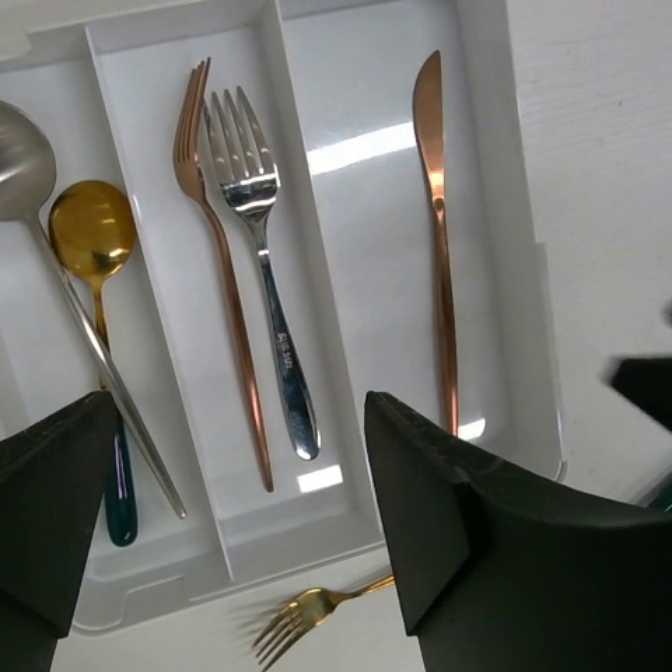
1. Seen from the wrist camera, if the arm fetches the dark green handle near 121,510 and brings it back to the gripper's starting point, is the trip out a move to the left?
yes
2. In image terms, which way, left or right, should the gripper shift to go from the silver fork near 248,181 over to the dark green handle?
left
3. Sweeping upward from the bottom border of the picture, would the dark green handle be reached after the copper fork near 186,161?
no
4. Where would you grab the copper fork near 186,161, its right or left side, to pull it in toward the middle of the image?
right
